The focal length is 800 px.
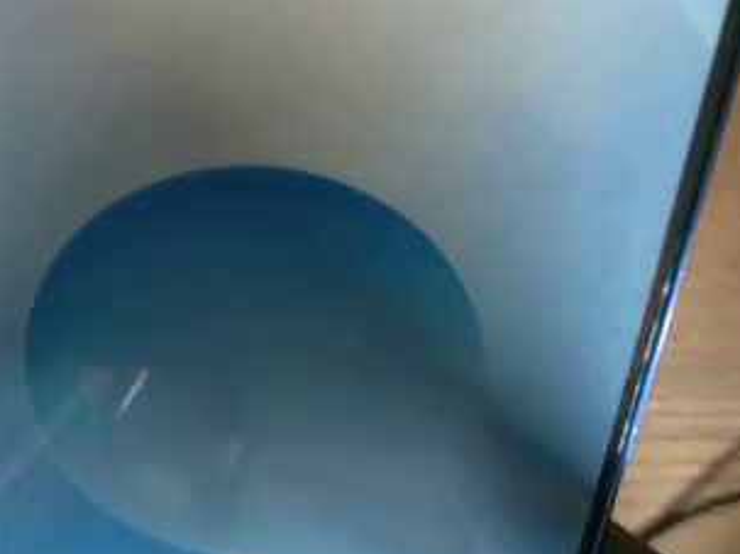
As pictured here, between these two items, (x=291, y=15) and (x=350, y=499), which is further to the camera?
(x=350, y=499)

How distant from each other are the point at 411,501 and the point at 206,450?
0.022 meters

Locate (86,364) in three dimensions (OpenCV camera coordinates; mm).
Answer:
(-26, 8, 71)

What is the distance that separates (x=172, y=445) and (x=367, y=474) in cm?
2.0

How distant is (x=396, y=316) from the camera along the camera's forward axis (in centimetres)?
7.3

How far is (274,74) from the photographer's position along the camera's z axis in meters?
0.062

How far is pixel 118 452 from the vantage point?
0.248 ft

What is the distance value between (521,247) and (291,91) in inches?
0.94

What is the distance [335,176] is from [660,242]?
28 mm

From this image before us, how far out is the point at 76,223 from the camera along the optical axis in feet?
0.214

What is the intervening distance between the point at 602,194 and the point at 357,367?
0.026 m

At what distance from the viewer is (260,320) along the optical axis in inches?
2.82

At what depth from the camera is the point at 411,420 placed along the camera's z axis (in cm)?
7.8

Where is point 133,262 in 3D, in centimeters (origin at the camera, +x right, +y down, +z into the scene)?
(-2.1, -0.1, 6.8)

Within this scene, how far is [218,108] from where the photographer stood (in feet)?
0.205

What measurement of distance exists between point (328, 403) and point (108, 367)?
2.1 cm

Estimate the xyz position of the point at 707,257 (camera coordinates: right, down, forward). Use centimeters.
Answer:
(11.2, -0.7, 28.4)

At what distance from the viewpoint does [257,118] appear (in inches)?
2.49

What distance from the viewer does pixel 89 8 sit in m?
0.058
